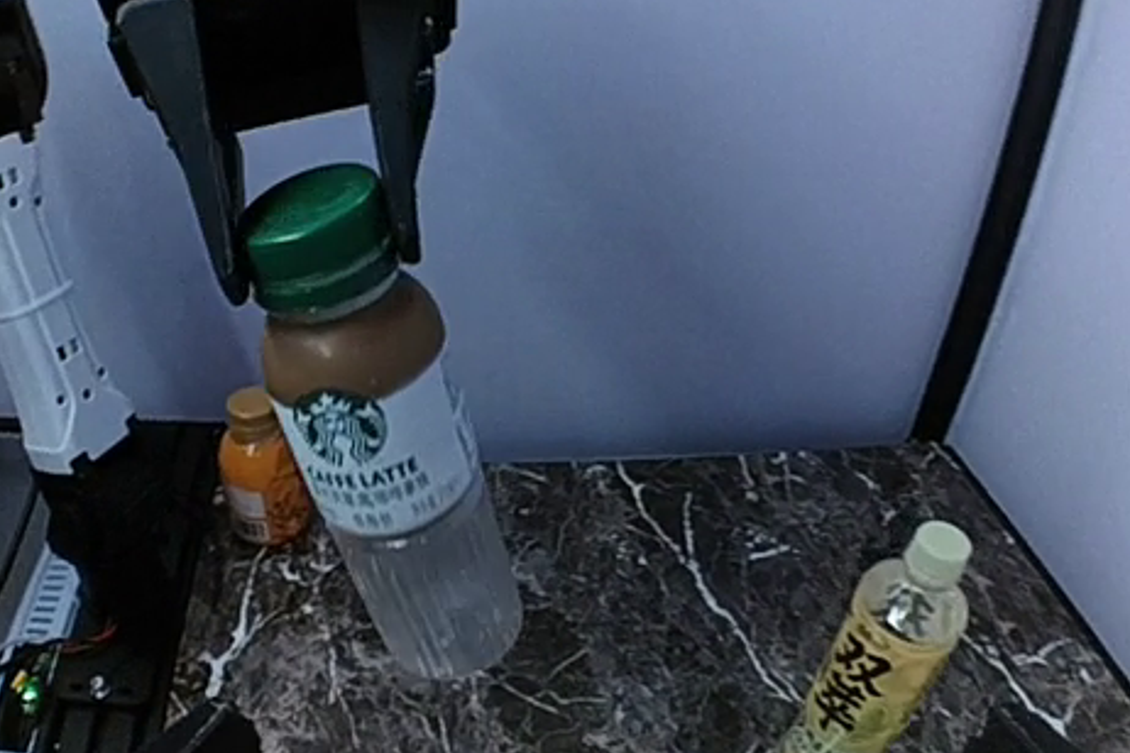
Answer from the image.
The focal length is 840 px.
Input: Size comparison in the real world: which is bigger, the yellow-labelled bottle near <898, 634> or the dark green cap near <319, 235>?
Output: The yellow-labelled bottle.
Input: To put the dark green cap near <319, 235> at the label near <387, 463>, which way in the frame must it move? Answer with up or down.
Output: Down.
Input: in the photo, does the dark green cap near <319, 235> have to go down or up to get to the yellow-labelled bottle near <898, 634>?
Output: Down.
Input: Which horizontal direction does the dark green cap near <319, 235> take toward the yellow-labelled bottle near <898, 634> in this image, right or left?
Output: Right.
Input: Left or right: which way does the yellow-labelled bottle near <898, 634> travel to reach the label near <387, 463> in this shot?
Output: Left.
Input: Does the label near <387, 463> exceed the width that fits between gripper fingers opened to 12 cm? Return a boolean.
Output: False
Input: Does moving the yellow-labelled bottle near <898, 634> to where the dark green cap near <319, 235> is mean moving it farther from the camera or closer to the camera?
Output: Closer.
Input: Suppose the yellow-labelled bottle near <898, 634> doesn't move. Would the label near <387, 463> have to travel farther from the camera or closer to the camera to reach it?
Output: Farther.
